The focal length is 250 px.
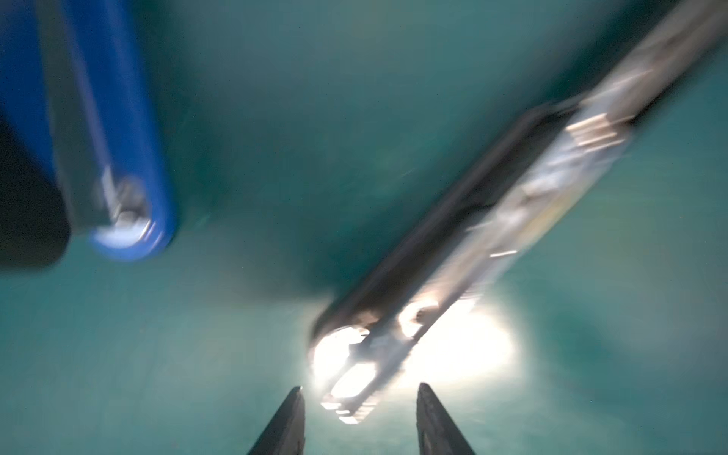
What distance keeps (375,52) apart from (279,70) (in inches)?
1.62

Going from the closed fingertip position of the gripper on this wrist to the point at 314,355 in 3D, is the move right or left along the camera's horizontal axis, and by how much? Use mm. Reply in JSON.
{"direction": "left", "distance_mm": 23}

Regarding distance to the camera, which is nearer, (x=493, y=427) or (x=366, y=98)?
(x=366, y=98)

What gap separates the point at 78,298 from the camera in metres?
0.127

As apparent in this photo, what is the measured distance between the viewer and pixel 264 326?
0.133 m

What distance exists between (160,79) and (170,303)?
96 millimetres

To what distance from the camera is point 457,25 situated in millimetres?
106

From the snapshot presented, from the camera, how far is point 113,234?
113 millimetres

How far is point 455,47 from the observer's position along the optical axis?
0.107m

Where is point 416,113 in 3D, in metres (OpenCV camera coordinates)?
(0.025, -0.054, 0.112)

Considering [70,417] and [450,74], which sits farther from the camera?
[70,417]

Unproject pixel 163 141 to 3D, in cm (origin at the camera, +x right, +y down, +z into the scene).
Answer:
(-8.7, -4.3, 11.3)

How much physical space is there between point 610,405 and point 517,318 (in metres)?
0.082

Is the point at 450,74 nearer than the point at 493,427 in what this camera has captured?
Yes

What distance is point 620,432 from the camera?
15.2cm

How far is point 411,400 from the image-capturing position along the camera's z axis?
144 millimetres

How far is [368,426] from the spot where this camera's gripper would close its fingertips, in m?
0.071

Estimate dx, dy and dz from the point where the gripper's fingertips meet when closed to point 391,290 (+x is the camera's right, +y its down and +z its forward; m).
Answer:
(0.015, -0.031, 0.021)

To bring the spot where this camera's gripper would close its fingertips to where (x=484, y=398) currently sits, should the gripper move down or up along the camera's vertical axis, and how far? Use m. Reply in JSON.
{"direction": "down", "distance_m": 0.031}

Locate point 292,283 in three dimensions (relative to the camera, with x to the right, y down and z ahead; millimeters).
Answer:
(-34, 18, 128)

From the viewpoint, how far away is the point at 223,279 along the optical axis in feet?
0.417

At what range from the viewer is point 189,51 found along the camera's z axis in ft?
0.347

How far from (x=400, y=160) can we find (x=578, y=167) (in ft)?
0.224

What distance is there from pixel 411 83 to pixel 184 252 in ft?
0.420

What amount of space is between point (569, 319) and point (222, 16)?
21.0 centimetres
